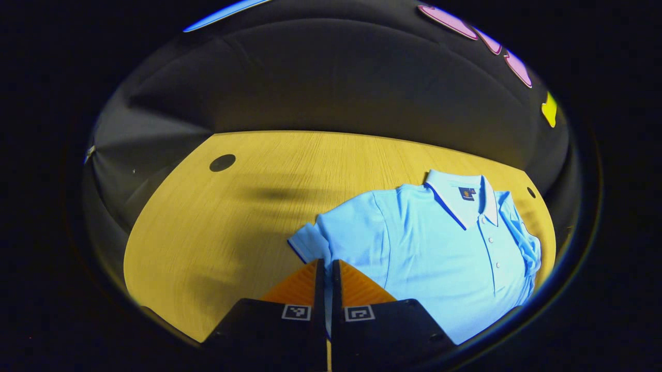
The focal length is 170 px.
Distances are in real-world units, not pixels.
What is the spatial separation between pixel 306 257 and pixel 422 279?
0.412 ft

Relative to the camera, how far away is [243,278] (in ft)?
0.429

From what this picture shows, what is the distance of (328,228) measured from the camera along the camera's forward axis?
17.6 cm

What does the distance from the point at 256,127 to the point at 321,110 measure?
0.157 m

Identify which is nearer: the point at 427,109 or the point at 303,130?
the point at 427,109

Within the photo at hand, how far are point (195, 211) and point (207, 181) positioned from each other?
0.070m

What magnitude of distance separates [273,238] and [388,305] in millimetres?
141

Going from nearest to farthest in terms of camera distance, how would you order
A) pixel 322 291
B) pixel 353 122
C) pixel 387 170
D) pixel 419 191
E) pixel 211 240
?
pixel 322 291
pixel 211 240
pixel 419 191
pixel 387 170
pixel 353 122

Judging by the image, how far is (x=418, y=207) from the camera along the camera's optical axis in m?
0.197

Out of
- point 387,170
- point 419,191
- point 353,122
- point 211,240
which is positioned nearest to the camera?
point 211,240

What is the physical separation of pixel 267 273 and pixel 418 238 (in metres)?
0.172

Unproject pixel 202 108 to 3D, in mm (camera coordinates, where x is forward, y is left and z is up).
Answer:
(242, 285, 208)

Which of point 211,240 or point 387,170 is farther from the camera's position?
point 387,170

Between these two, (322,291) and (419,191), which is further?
(419,191)

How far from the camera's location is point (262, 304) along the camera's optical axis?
6.1 cm

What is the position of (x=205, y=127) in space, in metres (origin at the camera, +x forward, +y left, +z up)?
(0.308, 0.323, 0.184)

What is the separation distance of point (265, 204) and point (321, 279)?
13.2 cm

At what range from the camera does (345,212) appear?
0.192 m

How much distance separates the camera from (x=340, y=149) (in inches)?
11.32

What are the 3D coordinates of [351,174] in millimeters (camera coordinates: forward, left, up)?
(242, -32, 26)

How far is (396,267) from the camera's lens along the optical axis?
14.3cm

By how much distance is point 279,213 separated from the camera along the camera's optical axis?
190 mm

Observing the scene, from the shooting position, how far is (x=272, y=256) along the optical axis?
15.3 centimetres
